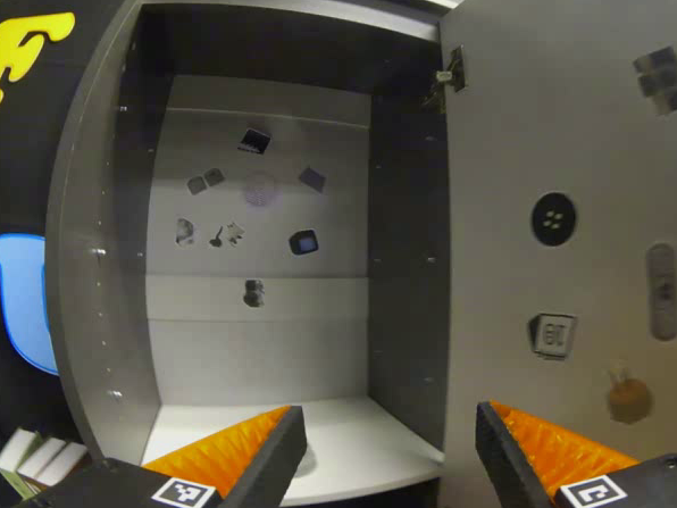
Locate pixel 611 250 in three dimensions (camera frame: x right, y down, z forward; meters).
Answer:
(0.166, 0.000, 0.176)

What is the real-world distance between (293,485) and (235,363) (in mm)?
266

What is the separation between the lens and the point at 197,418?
0.481 metres

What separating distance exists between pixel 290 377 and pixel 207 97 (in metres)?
0.553

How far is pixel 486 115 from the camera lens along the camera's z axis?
0.290 m

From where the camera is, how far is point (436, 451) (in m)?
0.386

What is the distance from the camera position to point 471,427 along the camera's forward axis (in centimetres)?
28.8

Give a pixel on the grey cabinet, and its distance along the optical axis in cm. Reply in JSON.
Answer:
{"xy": [101, 279], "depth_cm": 32.0}

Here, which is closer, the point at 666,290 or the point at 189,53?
the point at 666,290

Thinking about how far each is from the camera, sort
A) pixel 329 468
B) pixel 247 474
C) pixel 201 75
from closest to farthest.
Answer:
pixel 247 474, pixel 329 468, pixel 201 75

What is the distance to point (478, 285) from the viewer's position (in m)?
0.299

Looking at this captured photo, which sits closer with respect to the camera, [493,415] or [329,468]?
[493,415]

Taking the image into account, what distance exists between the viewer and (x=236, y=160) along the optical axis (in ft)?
1.851

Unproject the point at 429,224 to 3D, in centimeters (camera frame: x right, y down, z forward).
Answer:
(10.5, -3.9, 40.9)

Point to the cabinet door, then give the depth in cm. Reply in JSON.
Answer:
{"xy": [663, 221], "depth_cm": 14.1}

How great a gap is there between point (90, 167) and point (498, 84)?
1.263 ft

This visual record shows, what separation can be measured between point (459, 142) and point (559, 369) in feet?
0.839

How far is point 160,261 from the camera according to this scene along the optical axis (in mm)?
524

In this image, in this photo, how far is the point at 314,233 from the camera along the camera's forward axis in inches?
23.46
